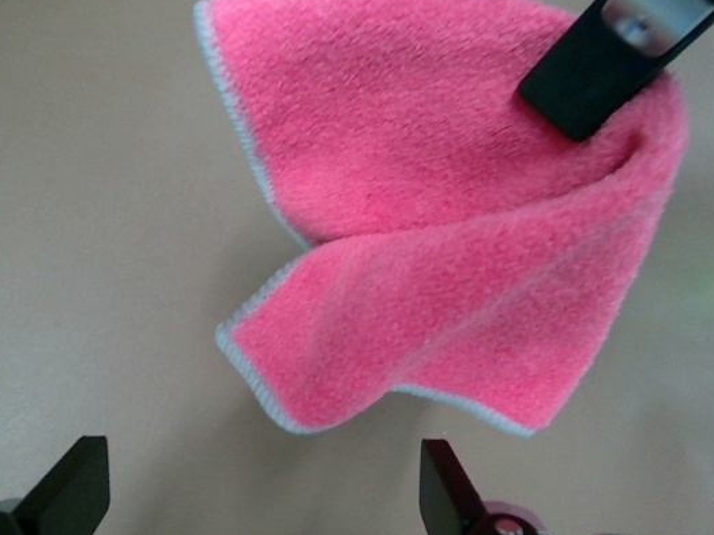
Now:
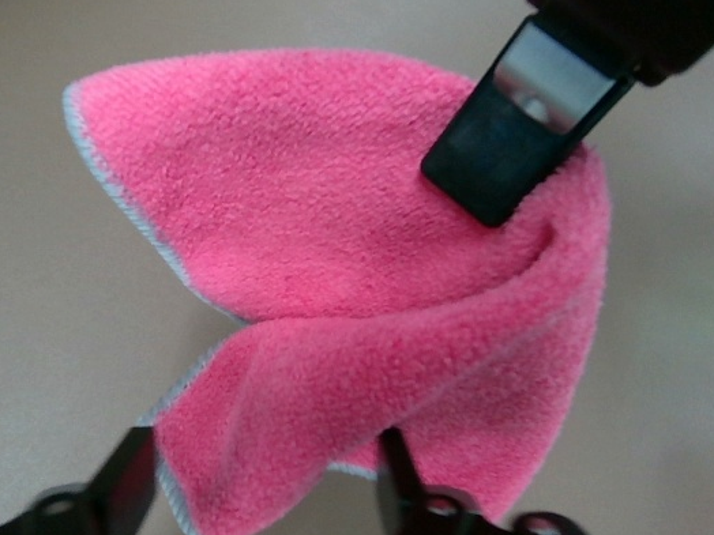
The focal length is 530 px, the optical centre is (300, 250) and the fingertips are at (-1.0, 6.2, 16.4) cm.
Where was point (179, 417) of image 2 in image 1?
[260, 323]
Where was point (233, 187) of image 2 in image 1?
[335, 106]
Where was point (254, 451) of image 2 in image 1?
[354, 336]
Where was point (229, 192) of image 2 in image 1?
[330, 111]
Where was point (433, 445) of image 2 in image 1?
[499, 359]
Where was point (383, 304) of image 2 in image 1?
[460, 218]
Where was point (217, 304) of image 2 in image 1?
[293, 222]
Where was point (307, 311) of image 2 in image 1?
[383, 227]
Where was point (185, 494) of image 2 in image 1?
[272, 386]
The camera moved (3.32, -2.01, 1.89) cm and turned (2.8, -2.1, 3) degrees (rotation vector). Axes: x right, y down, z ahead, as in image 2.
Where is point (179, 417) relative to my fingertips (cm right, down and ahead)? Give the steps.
Match in image 1: (260, 323)
Lens distortion: small
With the camera's turn undone = (260, 323) rotated by (-2.8, 2.1, -3) degrees = (284, 351)
Parallax in x = 284 − 179 = 105 px
Pixels from centre = 284 − 300 = -16 px
Depth = (focal length × move right − pixels from centre × move ahead) ÷ parallax = (530 × 3.32 − (-16) × 1.89) ÷ 105 = (1759.6 − (-30.24)) ÷ 105 = 1789.84 ÷ 105 = 17.0 cm
Right of the camera = (x − centre x) × depth ÷ focal length = (179 − 300) × 17.0 ÷ 530 = -3.9 cm
Down from the camera = (y − centre y) × depth ÷ focal length = (417 − 250) × 17.0 ÷ 530 = 5.4 cm
Offset = (right, down, depth) − fingertips = (-3.9, 5.4, 17.0) − (-1.0, 6.2, 16.4) = (-2.9, -0.8, 0.6) cm
Between the fingers? maybe
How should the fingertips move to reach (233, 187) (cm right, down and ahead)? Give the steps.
Match in image 1: (335, 106)
Lens distortion: small
With the camera's turn undone = (335, 106) rotated by (-2.8, 2.1, -3) degrees = (347, 131)
Parallax in x = 347 − 233 = 114 px
Pixels from centre = 347 − 300 = 47 px
Depth = (focal length × move right − pixels from centre × move ahead) ÷ parallax = (530 × 3.32 − 47 × 1.89) ÷ 114 = (1759.6 − 88.83) ÷ 114 = 1670.77 ÷ 114 = 14.7 cm
Right of the camera = (x − centre x) × depth ÷ focal length = (233 − 300) × 14.7 ÷ 530 = -1.9 cm
Down from the camera = (y − centre y) × depth ÷ focal length = (187 − 250) × 14.7 ÷ 530 = -1.7 cm
Offset = (right, down, depth) − fingertips = (-1.9, -1.7, 14.7) − (-1.0, 6.2, 16.4) = (-0.9, -7.9, -1.7) cm
Between the fingers? no
